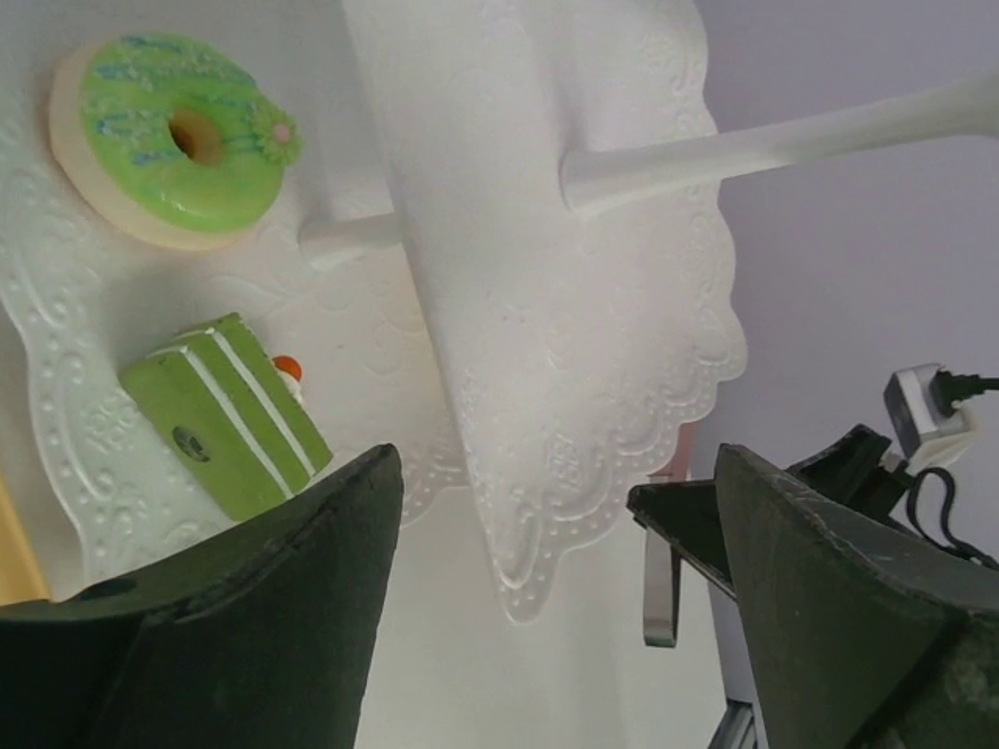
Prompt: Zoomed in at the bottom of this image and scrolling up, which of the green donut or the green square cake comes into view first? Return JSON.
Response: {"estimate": "the green square cake"}

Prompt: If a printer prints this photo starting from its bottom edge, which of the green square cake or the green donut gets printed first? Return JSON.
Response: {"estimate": "the green square cake"}

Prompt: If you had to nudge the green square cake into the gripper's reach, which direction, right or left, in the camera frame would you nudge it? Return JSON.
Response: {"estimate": "right"}

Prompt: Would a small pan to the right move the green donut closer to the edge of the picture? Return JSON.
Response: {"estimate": "yes"}

